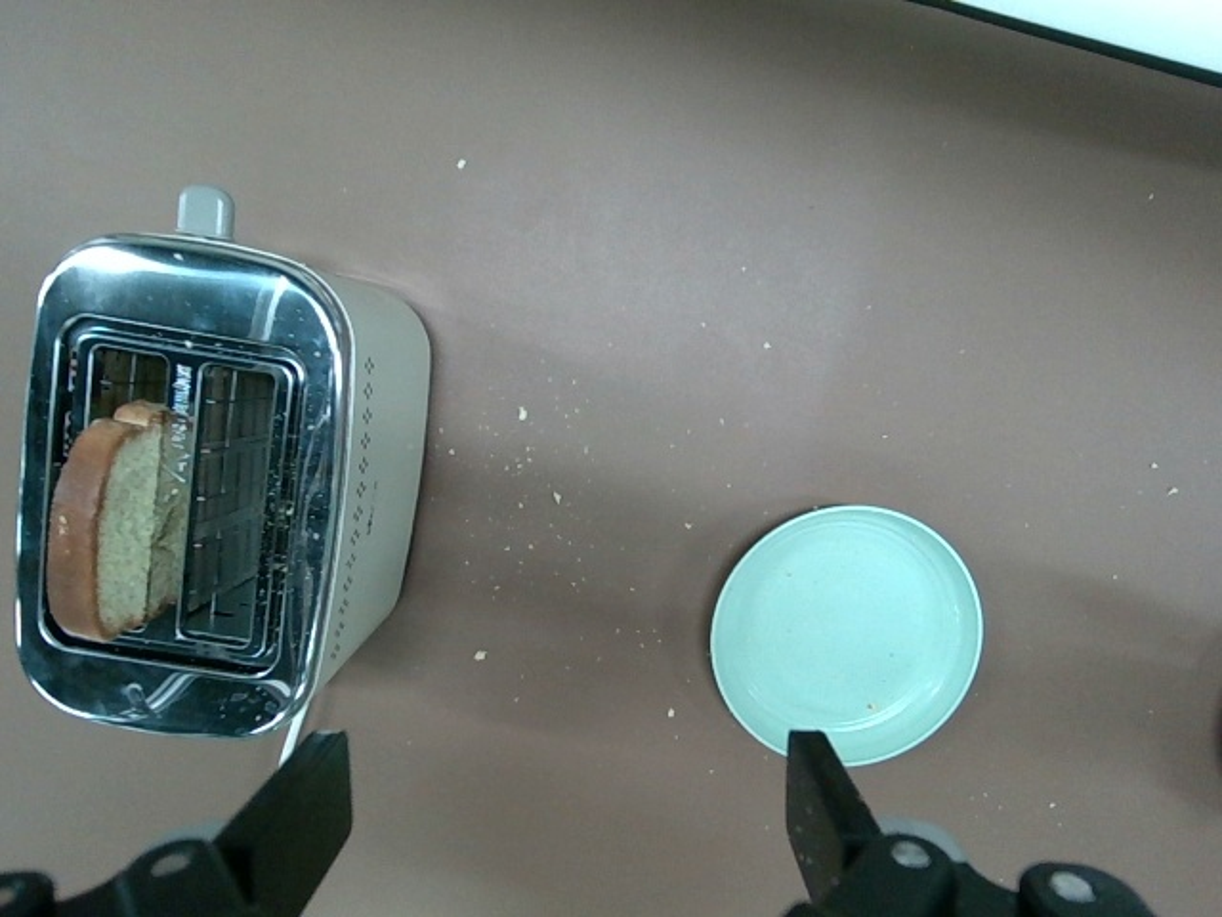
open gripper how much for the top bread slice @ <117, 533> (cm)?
6.2 cm
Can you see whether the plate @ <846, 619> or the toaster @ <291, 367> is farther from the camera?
the plate
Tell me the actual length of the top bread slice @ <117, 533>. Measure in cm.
10.6 cm
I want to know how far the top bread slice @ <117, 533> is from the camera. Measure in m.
0.321 m
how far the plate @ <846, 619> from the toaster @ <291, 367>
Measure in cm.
41.7 cm
